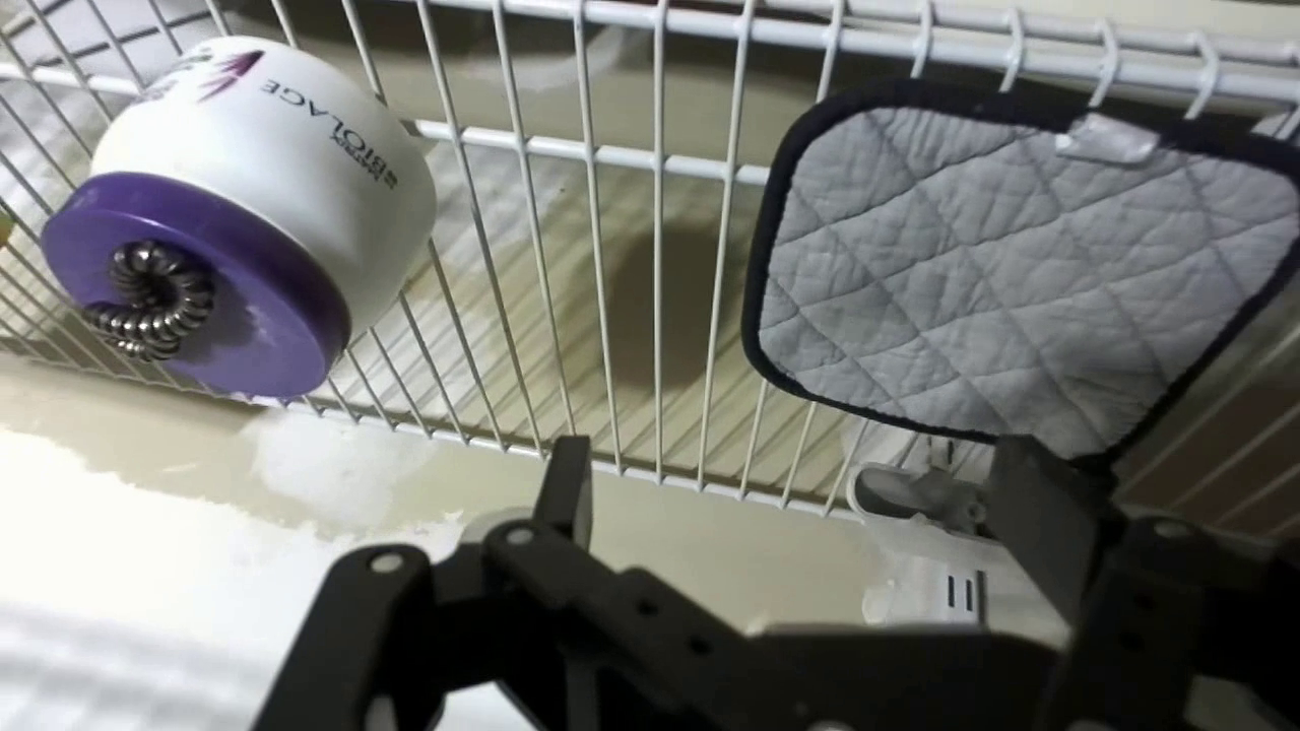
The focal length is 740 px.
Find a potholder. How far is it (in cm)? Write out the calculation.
Pixel: (1016, 275)
Edge pixels: (757, 228), (1258, 313)
Apparent size = √((1258 - 757)² + (313 - 228)²) = 508 px
True size ≈ 16.5 cm
Distance from the camera = focal length × true size / apparent size = 740 × 16.5 / 508 = 24.0 cm
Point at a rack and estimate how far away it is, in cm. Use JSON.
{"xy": [659, 202], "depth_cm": 27.0}
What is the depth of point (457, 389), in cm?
42.8
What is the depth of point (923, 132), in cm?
21.9
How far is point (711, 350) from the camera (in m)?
0.34
